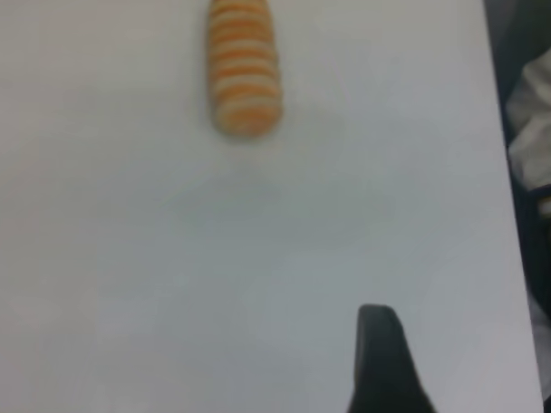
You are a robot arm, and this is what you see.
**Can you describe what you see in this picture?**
An orange and cream striped object that looks like bread lies on a pale tabletop, with a dark shape, probably part of my gripper, at the bottom edge.

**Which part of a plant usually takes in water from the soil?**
The roots

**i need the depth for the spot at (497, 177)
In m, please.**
around 0.510 m

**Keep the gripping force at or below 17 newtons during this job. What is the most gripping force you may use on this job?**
I may use at most 17 newtons.

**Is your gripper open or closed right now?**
Can't tell from this view

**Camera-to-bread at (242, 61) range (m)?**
around 0.463 m

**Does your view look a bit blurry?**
Yes, it does

